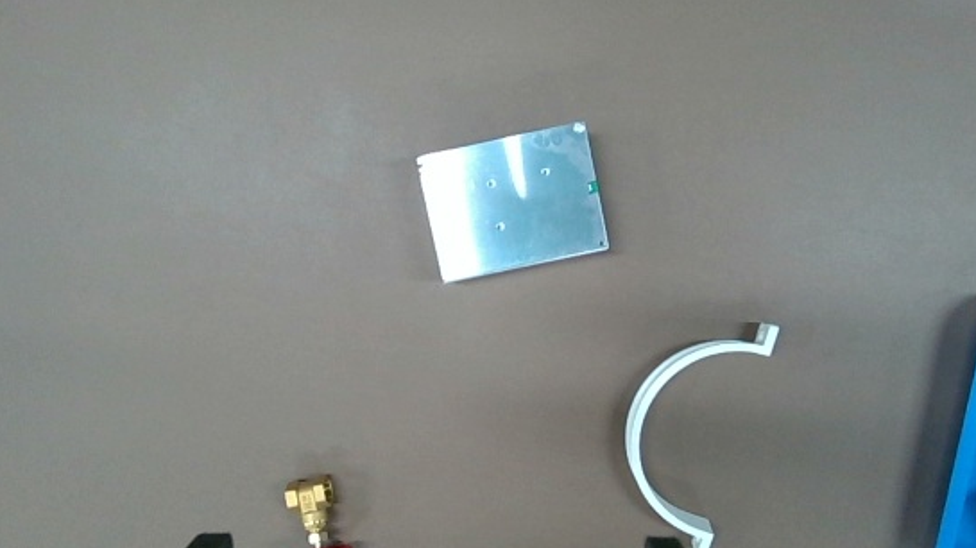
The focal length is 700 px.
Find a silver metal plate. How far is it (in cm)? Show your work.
Pixel: (509, 201)
Endpoints: (430, 219), (597, 184)
Size in the image = √((597 - 430)² + (219 - 184)²) = 171 px
Real size ≈ 12.9 cm
Depth = focal length × real size / size in the image = 700 × 12.9 / 171 = 52.8 cm
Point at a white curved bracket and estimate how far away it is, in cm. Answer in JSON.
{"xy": [693, 523], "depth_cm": 56.6}
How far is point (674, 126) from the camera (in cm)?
55.4
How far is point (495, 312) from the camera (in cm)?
57.5
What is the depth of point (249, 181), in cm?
57.0
